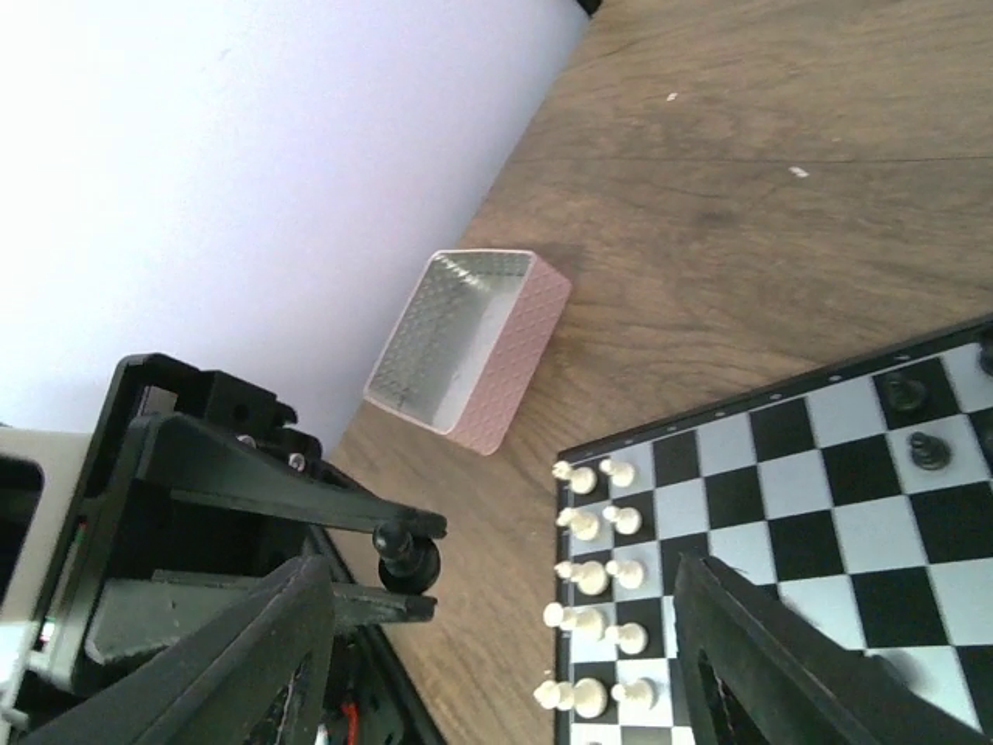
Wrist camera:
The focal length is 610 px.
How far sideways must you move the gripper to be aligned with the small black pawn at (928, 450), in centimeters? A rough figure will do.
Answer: Just about 19 cm right.
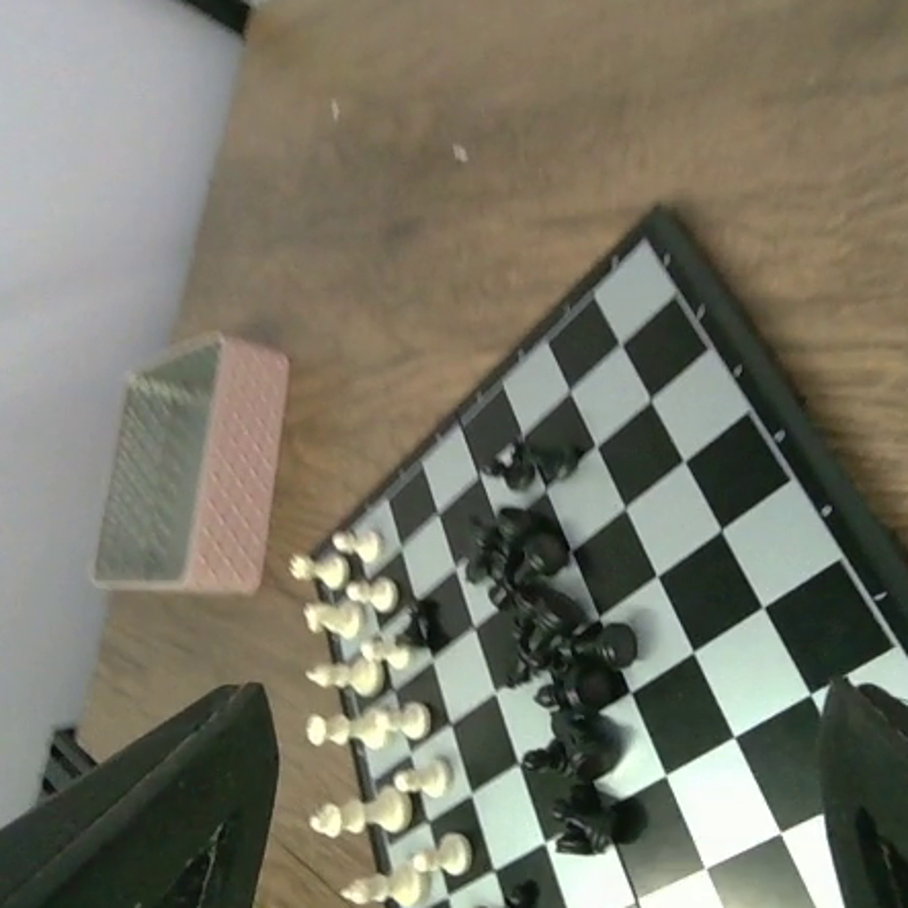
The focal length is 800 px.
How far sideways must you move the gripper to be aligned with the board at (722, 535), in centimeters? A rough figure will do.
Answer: Just about 6 cm right.
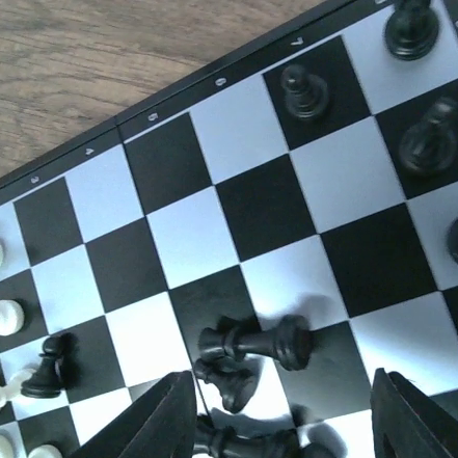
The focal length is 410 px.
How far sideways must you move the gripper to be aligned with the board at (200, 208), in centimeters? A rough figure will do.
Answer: Just about 3 cm left.
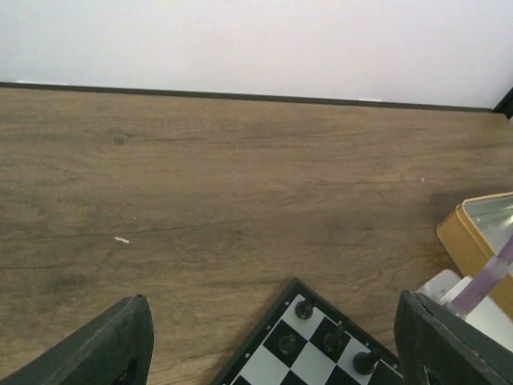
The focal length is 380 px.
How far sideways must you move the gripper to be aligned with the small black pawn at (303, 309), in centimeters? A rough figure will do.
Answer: Just about 3 cm right.
